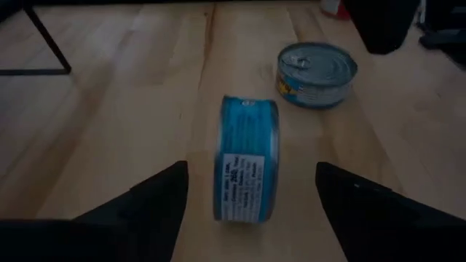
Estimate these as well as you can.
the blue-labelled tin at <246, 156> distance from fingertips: 2 centimeters.
